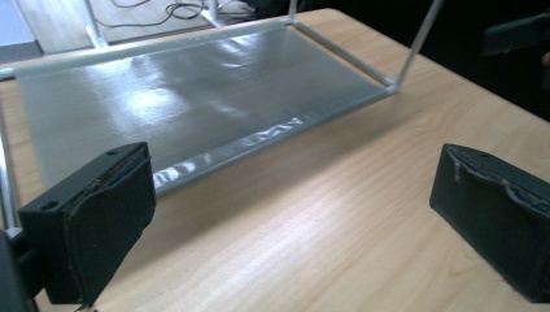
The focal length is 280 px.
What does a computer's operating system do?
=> It manages the computer's hardware and lets other programs run on it.
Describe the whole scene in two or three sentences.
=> Two dark gripper fingers frame a view of a light wooden surface. A shiny grey sheet is stretched across a frame of pale rods standing on it. Some dark cables lie in the background near the top.
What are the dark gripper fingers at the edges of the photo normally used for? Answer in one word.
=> Grasping
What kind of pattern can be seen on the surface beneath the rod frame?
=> It has a light brown wood-grain pattern.
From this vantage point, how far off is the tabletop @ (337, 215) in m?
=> About 0.270 metres from the camera.
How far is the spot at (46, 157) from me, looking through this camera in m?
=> The camera is 0.270 metres from the spot at (46, 157).
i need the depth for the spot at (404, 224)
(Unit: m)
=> Roughly 0.272 metres.
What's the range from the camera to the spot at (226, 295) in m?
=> 0.210 metres from the camera.
